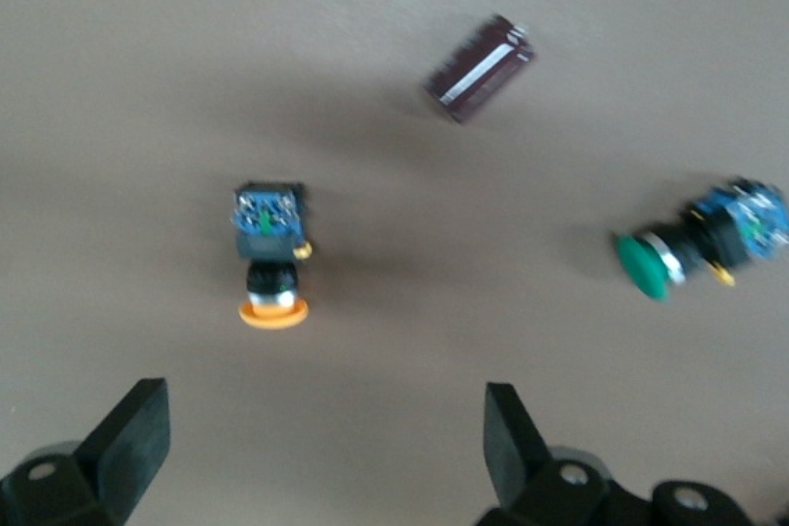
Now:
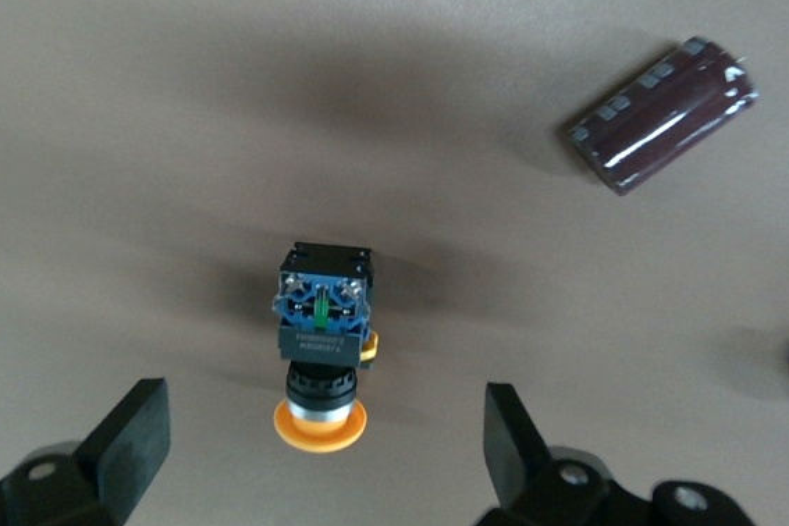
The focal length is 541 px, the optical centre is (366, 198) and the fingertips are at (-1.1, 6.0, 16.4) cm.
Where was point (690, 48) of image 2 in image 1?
[490, 20]
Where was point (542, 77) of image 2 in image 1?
[405, 50]
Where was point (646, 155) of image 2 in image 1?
[470, 95]
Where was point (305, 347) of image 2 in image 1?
[255, 247]
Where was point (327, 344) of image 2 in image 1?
[270, 244]
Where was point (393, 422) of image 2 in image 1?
[334, 318]
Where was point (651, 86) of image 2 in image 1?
[469, 49]
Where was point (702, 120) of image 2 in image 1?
[502, 68]
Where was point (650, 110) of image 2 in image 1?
[468, 65]
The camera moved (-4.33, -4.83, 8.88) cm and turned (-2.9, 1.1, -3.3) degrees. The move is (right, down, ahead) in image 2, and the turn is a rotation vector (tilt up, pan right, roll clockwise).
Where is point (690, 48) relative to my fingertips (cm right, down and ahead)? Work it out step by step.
Match in image 1: (490, 20)
Lens distortion: small
Corrected for the turn = (490, 20) rotated by (2.9, -1.1, 3.3) degrees = (492, -3)
Shift in x = 492 - 690 = -198 px
Pixels from centre = 492 - 366 = 126 px
Depth = (focal length × move right - pixels from centre × move ahead) / shift = (541 × (-4.33) - 126 × 8.88) / (-198) = (-2342.53 - 1118.88) / (-198) = -3461.41 / (-198) = 17.5 cm
Right of the camera = (x - centre x) × depth / focal length = (690 - 366) × 17.5 / 541 = 10.5 cm
Down from the camera = (y - centre y) × depth / focal length = (48 - 198) × 17.5 / 541 = -4.9 cm
Offset = (right, down, depth) - fingertips = (10.5, -4.9, 17.5) - (-1.1, 6.0, 16.4) = (11.6, -10.9, 1.1) cm
Would the fingertips close on that exact spot? no
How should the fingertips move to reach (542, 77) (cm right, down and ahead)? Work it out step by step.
Match in image 1: (405, 50)
Lens distortion: small
Corrected for the turn = (405, 50) rotated by (2.9, -1.1, 3.3) degrees = (404, 23)
Shift in x = 404 - 542 = -138 px
Pixels from centre = 404 - 366 = 38 px
Depth = (focal length × move right - pixels from centre × move ahead) / shift = (541 × (-4.33) - 38 × 8.88) / (-138) = (-2342.53 - 337.44) / (-138) = -2679.97 / (-138) = 19.4 cm
Right of the camera = (x - centre x) × depth / focal length = (542 - 366) × 19.4 / 541 = 6.3 cm
Down from the camera = (y - centre y) × depth / focal length = (77 - 198) × 19.4 / 541 = -4.3 cm
Offset = (right, down, depth) - fingertips = (6.3, -4.3, 19.4) - (-1.1, 6.0, 16.4) = (7.4, -10.3, 3.0) cm
Would the fingertips close on that exact spot? no
